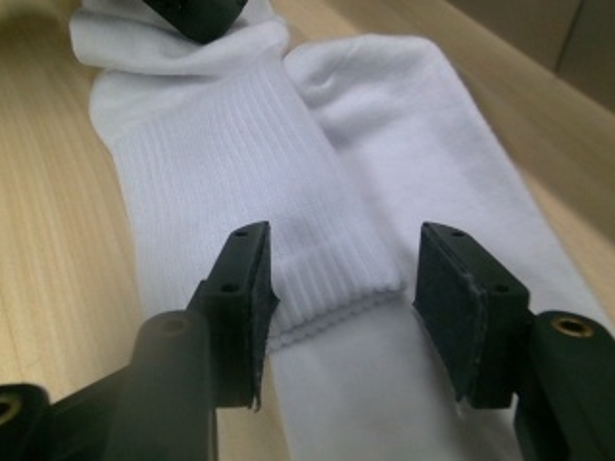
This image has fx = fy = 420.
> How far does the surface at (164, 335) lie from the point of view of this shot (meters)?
Approximately 0.062 meters.
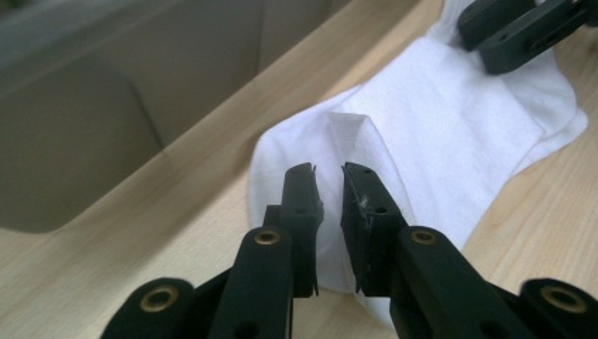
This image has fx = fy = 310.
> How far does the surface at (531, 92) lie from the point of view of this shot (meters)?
Approximately 0.175 meters.
